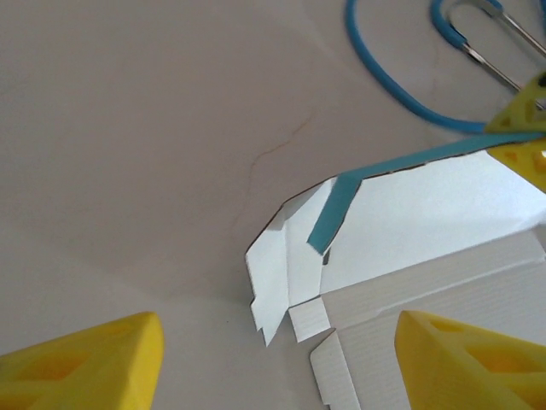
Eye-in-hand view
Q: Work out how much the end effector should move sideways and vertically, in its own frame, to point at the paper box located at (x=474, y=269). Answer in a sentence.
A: The alignment correction needed for the paper box located at (x=474, y=269) in the gripper's own frame is 16.1 cm right and 9.2 cm down.
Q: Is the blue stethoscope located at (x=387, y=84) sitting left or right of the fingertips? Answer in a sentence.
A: To bring the tool in line with the blue stethoscope located at (x=387, y=84), nudge it right.
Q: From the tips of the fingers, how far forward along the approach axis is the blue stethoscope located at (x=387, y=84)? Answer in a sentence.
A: Only counting the approach direction, the blue stethoscope located at (x=387, y=84) is forward of the fingertip plane by 24.9 cm.
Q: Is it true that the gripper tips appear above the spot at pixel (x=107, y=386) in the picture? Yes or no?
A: Yes.
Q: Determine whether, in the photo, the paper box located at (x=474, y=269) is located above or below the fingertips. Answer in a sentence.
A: The paper box located at (x=474, y=269) appears above the fingertips in the photo.
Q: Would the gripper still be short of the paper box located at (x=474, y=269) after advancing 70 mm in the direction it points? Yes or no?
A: Yes
